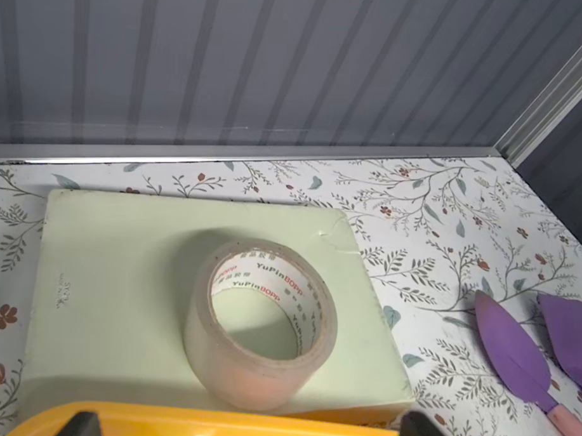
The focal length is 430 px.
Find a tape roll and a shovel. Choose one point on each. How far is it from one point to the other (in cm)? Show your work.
Tape roll: pixel (254, 379), depth ≈ 25.2 cm
Shovel: pixel (579, 351), depth ≈ 44.5 cm
Gap across the image ≈ 34.6 cm
Depth gap = 44.5 - 25.2 = 19.3 cm
Total distance = √(gap across the image² + depth gap²) = √(34.6² + 19.3²) = 39.6 cm
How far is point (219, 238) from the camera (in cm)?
35.5
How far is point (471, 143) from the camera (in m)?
0.72
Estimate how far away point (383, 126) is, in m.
0.61
